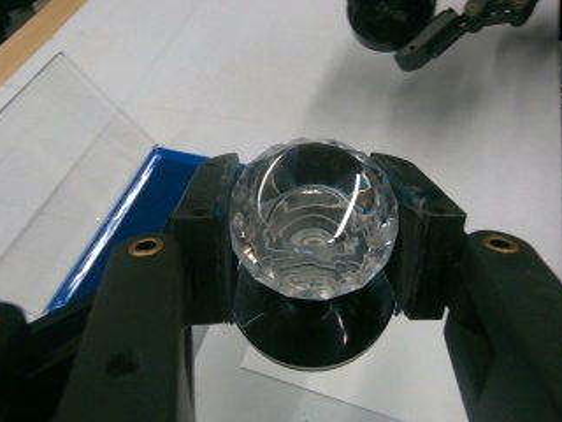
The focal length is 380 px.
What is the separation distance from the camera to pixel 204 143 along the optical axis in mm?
299

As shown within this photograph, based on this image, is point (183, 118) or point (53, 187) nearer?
point (53, 187)

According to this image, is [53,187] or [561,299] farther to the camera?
[53,187]

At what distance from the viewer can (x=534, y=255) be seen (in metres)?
0.073

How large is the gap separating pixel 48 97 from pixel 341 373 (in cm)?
22.8

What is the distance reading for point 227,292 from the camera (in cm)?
8.8

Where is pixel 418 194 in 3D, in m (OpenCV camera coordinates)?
(0.033, -0.004, 0.089)

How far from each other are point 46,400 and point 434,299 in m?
0.080

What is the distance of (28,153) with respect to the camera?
0.720 ft

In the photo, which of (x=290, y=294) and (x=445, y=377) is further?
(x=445, y=377)

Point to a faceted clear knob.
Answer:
[315, 220]

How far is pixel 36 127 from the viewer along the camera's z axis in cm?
22.1

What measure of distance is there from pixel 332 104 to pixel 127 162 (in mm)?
169

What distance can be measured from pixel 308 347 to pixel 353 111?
0.229m

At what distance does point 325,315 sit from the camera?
0.335 ft

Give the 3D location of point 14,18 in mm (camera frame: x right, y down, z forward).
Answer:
(-1236, -895, 1761)

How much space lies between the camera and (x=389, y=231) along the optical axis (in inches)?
3.61

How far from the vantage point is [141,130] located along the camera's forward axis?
0.316m
